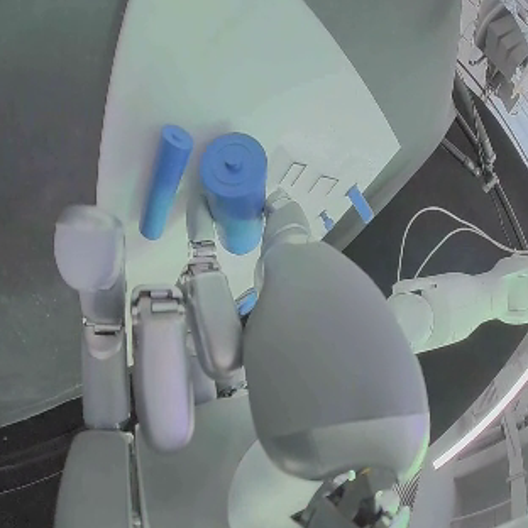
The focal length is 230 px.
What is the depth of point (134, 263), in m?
0.144
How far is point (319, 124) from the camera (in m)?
0.149
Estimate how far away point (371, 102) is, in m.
0.164
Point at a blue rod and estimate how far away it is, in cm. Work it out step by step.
Position in the image: (166, 181)
Endpoints: (152, 238), (180, 127)
Size in the image = √((180 - 152)² + (238 - 127)²) = 114 px
Real size ≈ 4.8 cm
Depth = focal length × real size / size in the image = 230 × 4.8 / 114 = 9.7 cm
